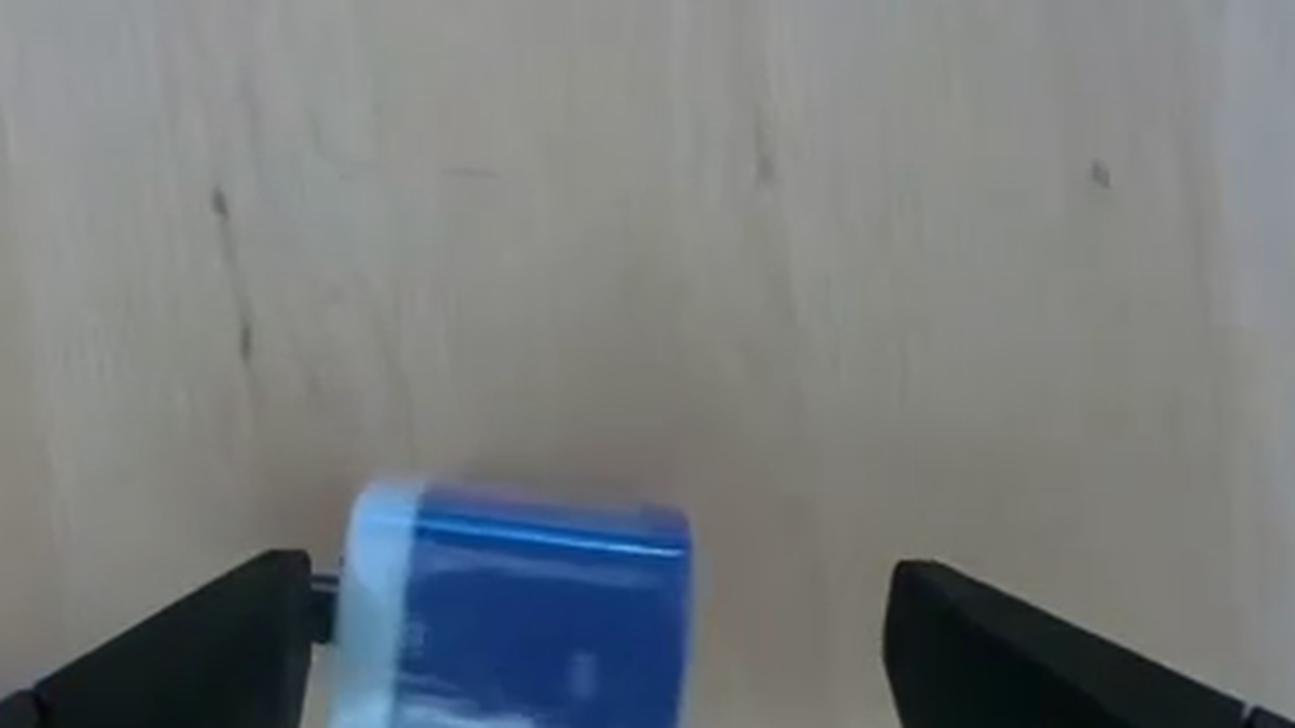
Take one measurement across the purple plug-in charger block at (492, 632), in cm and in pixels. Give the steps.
Physical size ≈ 3.5 cm
Endpoints: (336, 617), (687, 652)
Size in the image = √((687 − 336)² + (652 − 617)²) = 353 px
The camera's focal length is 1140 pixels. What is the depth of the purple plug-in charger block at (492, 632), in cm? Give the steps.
Depth = focal length × physical size / size in the image = 1140 × 3.5 / 353 = 11.3 cm
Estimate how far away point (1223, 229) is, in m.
0.129
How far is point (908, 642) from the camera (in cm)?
10.1
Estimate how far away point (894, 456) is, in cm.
13.4
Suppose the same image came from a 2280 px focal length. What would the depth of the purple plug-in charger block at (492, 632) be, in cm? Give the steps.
Depth = focal length × physical size / size in the image = 2280 × 3.5 / 353 = 22.6 cm
